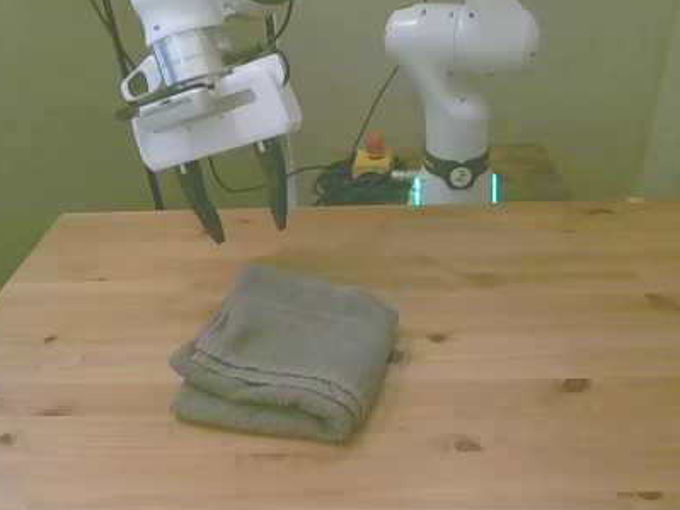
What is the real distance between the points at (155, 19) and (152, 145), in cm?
14.3
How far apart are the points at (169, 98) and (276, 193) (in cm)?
15.5
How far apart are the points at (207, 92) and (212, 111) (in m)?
0.020
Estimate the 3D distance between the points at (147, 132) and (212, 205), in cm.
10.8
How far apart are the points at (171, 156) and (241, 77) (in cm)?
13.2
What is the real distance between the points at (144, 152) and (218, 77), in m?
0.137
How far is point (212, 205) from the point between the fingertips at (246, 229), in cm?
5.3
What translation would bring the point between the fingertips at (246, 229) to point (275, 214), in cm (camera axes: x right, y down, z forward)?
3.7, -1.6, -3.4
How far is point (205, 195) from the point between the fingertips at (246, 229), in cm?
6.2
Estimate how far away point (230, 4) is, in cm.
71.9
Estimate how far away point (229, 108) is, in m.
0.710
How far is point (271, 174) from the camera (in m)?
0.731
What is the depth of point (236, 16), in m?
0.750
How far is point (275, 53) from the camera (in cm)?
68.7
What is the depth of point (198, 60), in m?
0.688
